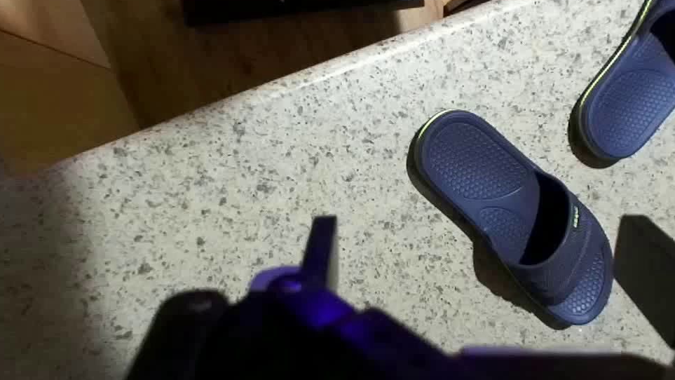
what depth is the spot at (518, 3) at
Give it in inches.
20.0

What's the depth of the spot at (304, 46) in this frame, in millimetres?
1253

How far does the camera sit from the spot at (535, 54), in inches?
20.4

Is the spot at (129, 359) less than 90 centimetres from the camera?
Yes.

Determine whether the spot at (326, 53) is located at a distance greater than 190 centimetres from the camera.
No.

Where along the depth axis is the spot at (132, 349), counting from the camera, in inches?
19.4

